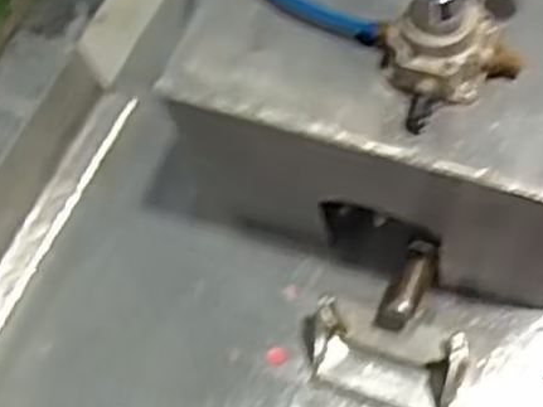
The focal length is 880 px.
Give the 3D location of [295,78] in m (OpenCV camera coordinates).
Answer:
(0.018, -0.086, 0.619)

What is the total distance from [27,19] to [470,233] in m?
1.691

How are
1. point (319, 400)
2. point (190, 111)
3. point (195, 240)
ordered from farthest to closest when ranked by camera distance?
1. point (195, 240)
2. point (319, 400)
3. point (190, 111)

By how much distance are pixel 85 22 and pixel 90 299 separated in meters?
1.365

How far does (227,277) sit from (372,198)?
0.582 ft

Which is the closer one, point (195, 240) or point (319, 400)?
point (319, 400)

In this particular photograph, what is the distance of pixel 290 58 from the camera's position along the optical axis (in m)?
0.631

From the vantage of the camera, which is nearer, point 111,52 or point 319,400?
point 319,400

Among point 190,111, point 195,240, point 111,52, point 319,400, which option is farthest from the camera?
point 111,52

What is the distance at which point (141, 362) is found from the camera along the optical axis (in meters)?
0.757

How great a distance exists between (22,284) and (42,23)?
1429mm

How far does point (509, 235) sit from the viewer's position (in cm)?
65.3

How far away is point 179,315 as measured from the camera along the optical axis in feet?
2.535

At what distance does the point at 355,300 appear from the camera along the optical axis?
0.752 m

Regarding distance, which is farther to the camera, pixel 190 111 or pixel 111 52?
pixel 111 52

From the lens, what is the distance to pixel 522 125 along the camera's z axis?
560 millimetres

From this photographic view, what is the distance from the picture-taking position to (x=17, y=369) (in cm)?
76.8

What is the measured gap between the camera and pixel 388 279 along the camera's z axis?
0.756m

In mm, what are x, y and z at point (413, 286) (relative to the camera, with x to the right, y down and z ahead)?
(114, 67, 700)

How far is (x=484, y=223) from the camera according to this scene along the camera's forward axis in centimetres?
64.9

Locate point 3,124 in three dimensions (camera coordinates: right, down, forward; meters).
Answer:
(-0.513, -0.156, 1.881)

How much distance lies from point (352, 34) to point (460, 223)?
16.5 cm

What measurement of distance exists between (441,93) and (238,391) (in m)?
0.315
